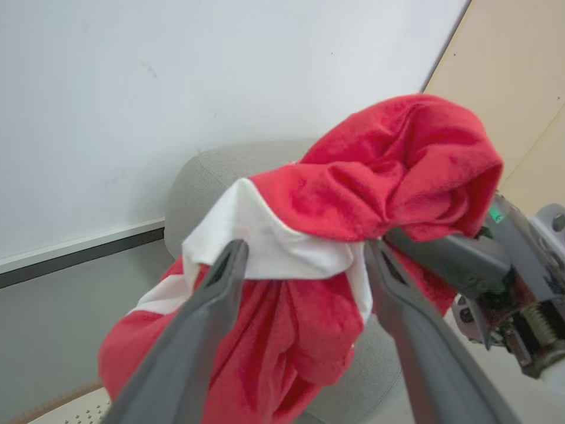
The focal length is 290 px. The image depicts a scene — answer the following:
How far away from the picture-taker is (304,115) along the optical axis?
96.8 cm

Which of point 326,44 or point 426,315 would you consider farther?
point 326,44

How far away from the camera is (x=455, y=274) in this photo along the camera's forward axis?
0.119 metres

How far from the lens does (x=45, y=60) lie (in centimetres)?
44.6

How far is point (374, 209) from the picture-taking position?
104 mm

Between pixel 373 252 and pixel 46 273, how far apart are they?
777 mm

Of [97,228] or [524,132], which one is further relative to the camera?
[524,132]

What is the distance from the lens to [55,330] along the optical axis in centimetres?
54.5

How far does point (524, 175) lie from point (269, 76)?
4.187ft

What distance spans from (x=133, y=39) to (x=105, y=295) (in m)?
0.514

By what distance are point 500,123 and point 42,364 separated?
177.8 centimetres

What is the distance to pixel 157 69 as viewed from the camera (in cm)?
56.9

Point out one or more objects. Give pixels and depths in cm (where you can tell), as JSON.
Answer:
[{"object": "cream perforated basket", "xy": [75, 411]}, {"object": "seat", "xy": [215, 171], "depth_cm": 55.0}, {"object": "beige panel", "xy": [538, 82], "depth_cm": 116.1}]

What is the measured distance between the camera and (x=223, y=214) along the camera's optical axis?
11.6 centimetres

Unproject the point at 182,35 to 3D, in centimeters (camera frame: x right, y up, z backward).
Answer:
(-19.1, 33.6, -56.4)

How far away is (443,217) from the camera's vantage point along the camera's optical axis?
0.370 feet

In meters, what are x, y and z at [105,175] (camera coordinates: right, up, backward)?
(-0.368, 0.075, -0.615)

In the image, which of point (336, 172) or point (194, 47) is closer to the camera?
point (336, 172)
